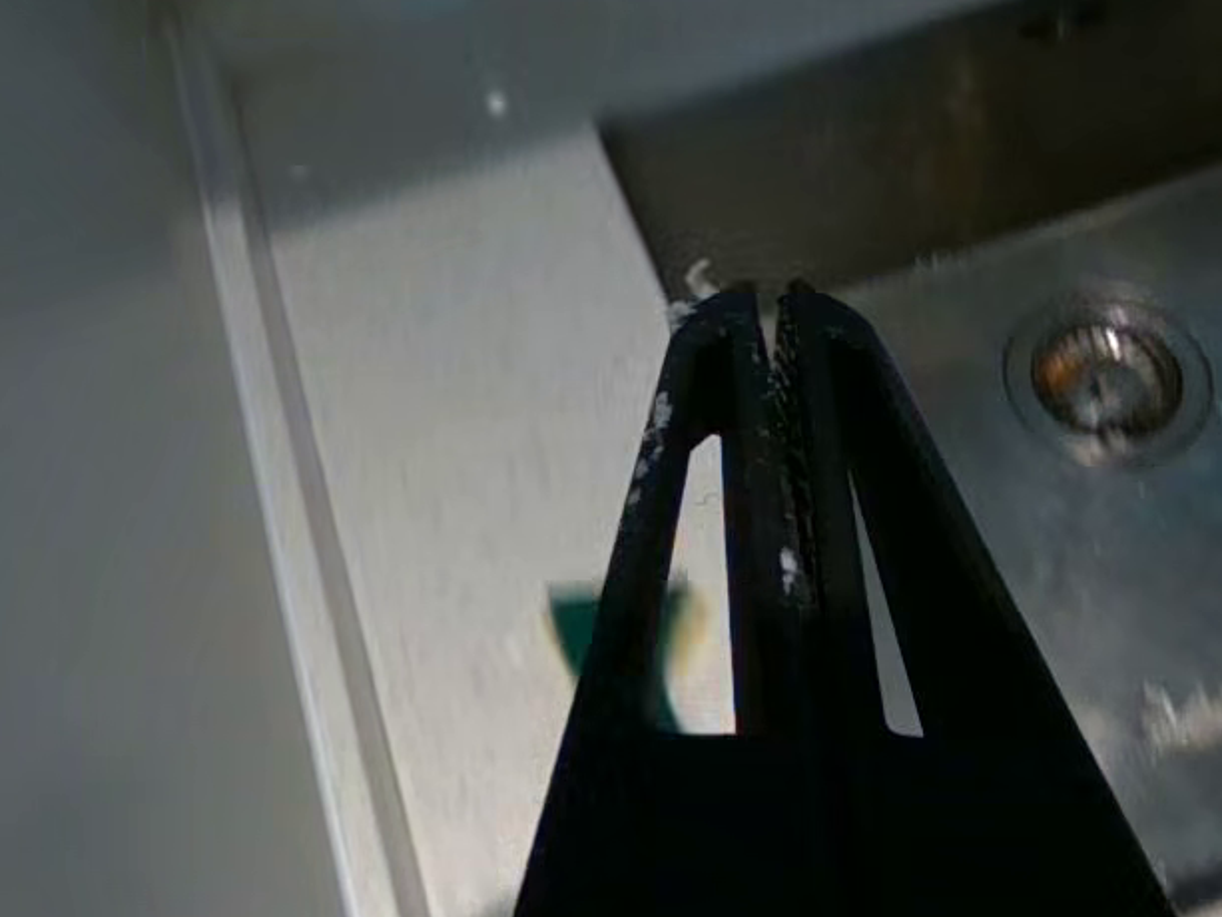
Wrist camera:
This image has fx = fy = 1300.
I'd like to know the width of the sink drain.
[A] 0.162 meters
[B] 0.070 meters
[C] 0.106 meters
[D] 0.247 meters
C
How far away from the viewer does the sink drain sit?
[A] 0.186 meters
[B] 0.292 meters
[C] 0.722 meters
[D] 0.459 meters
C
